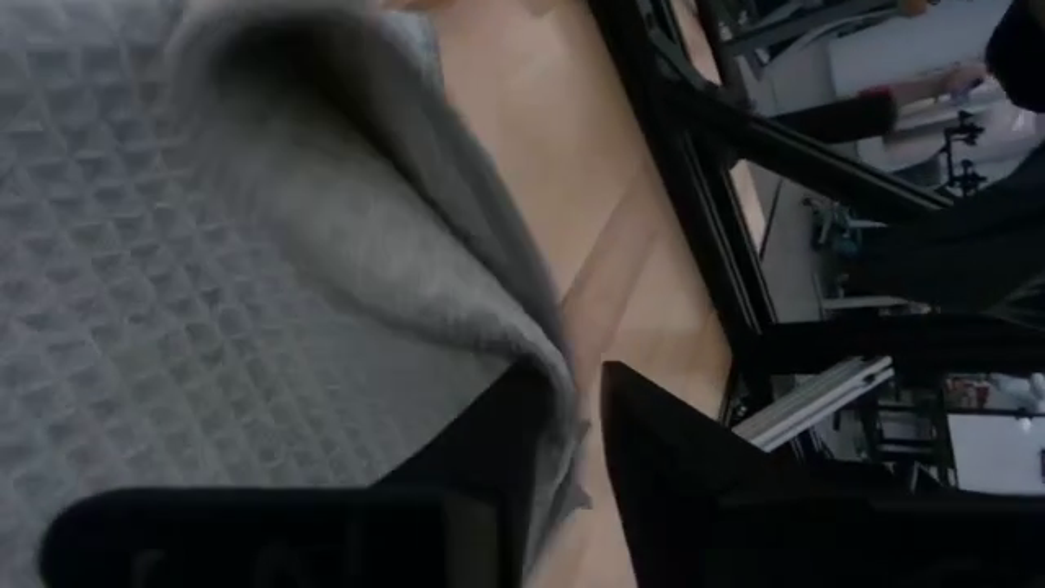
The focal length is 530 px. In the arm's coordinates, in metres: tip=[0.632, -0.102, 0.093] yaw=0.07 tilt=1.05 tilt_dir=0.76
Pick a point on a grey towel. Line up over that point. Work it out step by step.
Grey towel: at (278, 291)
Going straight down, the gripper lands at: (352, 402)
Gap right in the picture ≈ -0.026 m
Gap up in the picture ≈ 0.029 m
Picture right, in the arm's axes = (cos(yaw), sin(yaw)) = (cos(0.07), sin(0.07)) = (0.998, 0.070)
Picture up, in the arm's axes = (-sin(yaw), cos(yaw)) = (-0.070, 0.998)
Move = gap right × picture right + gap up × picture up = -0.026 × (0.998, 0.070) + 0.029 × (-0.070, 0.998) = (-0.028, 0.027) m
Target = tip + move = (0.632, -0.102) + (-0.028, 0.027) = (0.604, -0.075) m
Distance to move = √((-0.028)² + 0.027²) = 0.039 m
Lined up before the move (within 0.02 m)? 0.039 ≥ 0.02, so no
